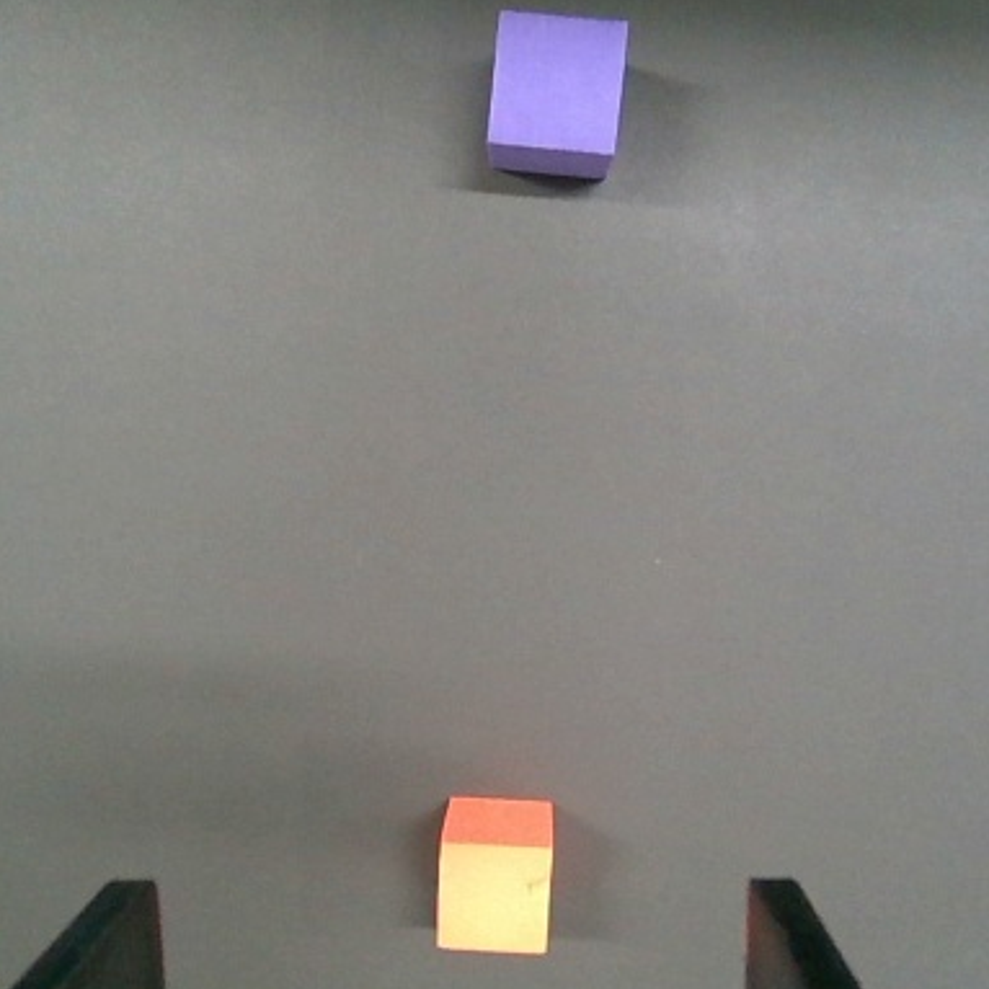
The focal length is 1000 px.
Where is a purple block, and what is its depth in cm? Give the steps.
Pixel: (559, 65)
Opposite edges: (491, 89), (620, 101)
Span in pixels = √((620 − 491)² + (101 − 89)²) = 130 px
Actual span ≈ 6.0 cm
Depth = focal length × actual span / span in pixels = 1000 × 6.0 / 130 = 46.2 cm
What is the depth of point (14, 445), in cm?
56.4
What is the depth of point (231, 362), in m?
0.551
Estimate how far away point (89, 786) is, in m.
0.599
